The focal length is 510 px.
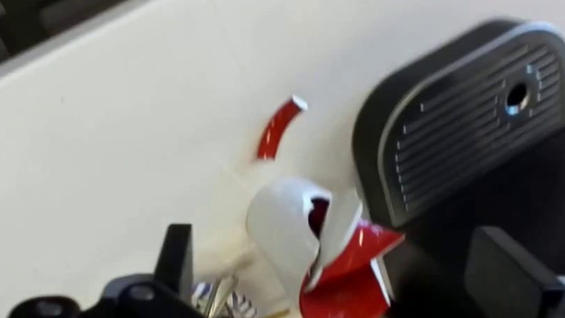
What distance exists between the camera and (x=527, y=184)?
0.489 metres

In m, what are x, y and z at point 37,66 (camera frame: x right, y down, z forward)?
(-0.154, -0.059, 0.314)

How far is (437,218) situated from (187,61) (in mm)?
264

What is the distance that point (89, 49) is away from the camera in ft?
1.071

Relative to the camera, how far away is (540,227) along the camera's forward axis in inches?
17.45

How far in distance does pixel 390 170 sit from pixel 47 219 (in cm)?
27.6

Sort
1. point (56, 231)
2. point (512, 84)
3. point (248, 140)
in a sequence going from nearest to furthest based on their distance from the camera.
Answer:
1. point (56, 231)
2. point (248, 140)
3. point (512, 84)

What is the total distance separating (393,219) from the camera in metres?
0.467

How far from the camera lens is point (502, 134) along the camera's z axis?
495 mm

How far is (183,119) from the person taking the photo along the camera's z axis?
37.1 centimetres

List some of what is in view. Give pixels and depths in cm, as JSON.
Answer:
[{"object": "plate", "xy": [240, 306], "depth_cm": 40.7}]

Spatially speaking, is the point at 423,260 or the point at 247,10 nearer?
the point at 247,10

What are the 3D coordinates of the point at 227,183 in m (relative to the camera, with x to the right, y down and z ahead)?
(-0.044, 0.020, 0.406)

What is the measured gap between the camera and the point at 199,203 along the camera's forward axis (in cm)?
40.0

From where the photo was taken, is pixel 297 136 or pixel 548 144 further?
pixel 548 144

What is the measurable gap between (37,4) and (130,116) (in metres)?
0.178

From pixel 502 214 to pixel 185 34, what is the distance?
30.9 cm

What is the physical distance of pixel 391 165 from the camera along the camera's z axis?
0.442 m
